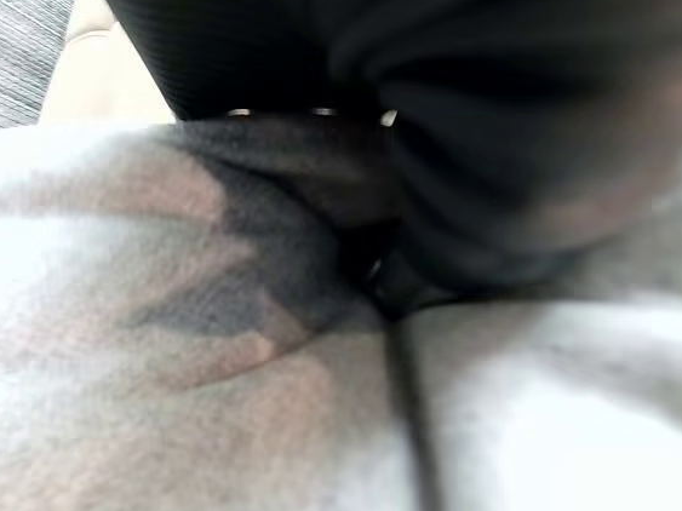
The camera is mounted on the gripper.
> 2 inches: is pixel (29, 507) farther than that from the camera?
yes
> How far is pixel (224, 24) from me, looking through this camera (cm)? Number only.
7.0
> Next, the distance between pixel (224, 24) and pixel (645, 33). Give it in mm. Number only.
62
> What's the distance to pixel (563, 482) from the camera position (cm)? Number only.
6.6
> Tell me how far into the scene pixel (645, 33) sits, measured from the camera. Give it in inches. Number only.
1.7
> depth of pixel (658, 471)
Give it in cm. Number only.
6.4
